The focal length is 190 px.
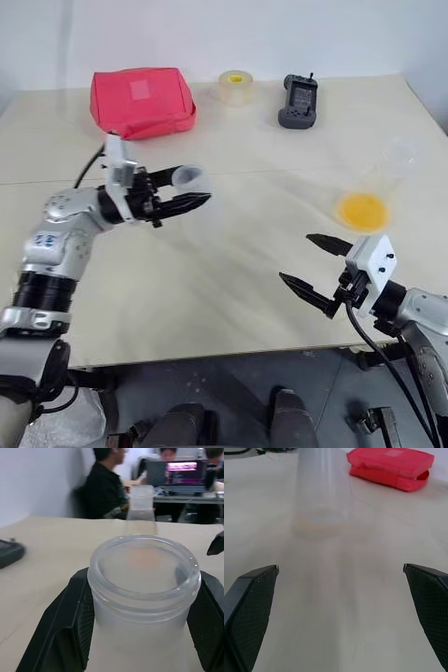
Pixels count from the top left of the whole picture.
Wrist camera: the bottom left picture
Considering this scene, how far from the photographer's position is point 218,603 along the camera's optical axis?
0.059 meters

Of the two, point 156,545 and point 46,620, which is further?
point 156,545

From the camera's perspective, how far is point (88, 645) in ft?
0.228

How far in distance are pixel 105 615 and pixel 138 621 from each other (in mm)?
13

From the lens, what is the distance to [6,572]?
417mm

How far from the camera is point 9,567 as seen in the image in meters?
0.435

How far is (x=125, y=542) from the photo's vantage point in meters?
0.088

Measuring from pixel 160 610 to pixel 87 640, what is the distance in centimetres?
3.0

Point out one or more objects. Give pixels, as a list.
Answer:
- clear wide-mouthed bottle (143,592)

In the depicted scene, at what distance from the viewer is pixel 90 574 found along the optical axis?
72 mm

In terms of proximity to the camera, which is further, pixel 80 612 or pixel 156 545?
pixel 156 545

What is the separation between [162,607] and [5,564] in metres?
0.465

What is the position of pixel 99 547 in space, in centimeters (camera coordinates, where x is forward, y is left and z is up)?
(8.5, 0.6, 0.6)

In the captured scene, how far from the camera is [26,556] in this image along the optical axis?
48.1cm

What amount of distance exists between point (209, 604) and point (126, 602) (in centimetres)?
3.0

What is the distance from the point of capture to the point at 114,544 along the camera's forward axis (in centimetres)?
8.7

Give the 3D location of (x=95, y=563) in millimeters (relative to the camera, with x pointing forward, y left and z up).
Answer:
(75, 6, -1)
